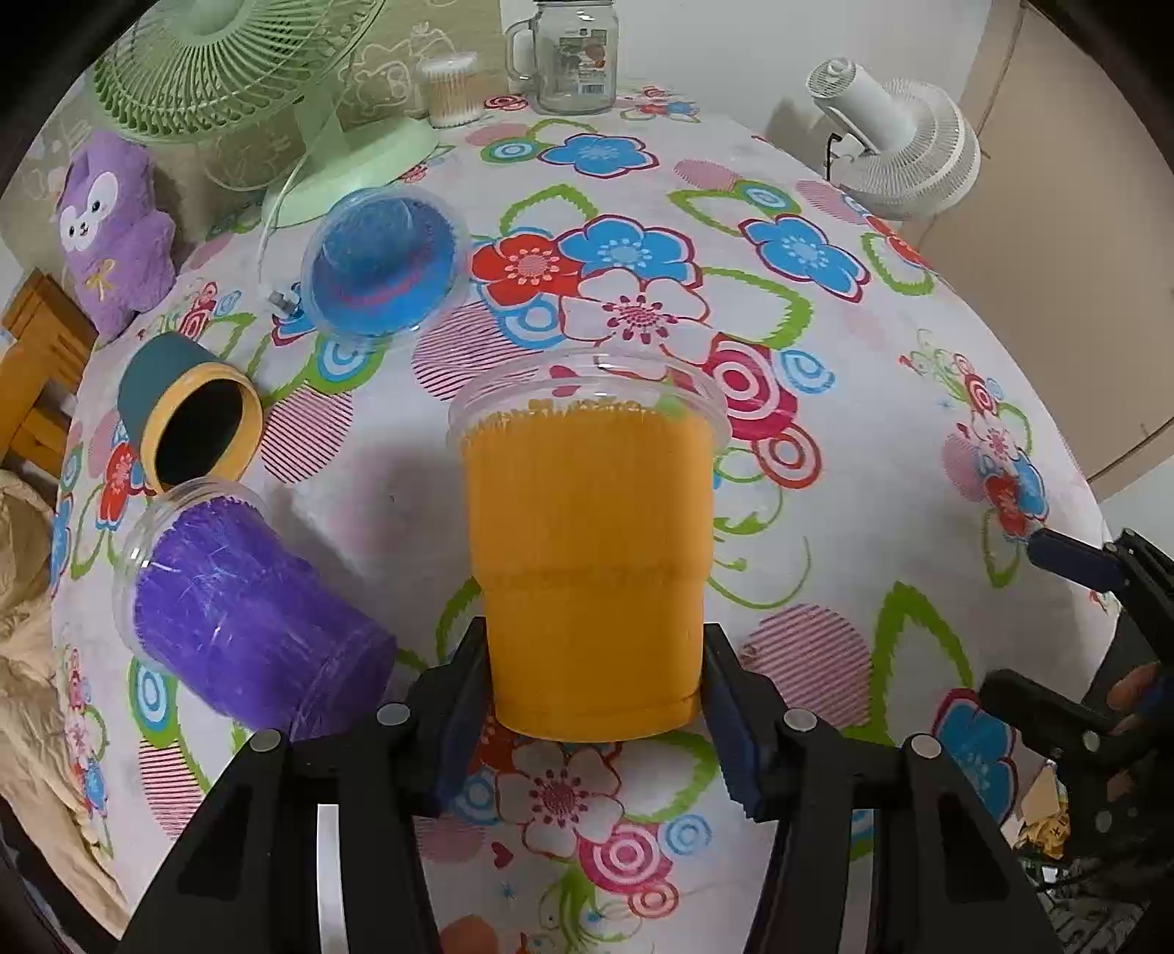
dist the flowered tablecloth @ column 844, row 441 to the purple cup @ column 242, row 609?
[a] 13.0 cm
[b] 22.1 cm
[b]
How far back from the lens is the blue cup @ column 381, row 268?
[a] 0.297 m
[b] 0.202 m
[b]
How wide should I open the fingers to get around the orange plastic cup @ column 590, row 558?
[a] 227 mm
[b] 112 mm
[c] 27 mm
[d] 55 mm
[d]
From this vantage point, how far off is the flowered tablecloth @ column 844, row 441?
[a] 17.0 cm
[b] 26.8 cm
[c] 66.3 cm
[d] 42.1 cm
[a]
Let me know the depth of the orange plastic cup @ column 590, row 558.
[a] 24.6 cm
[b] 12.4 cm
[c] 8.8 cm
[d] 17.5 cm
[c]
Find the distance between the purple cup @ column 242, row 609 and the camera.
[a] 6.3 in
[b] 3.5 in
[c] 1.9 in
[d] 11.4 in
[b]
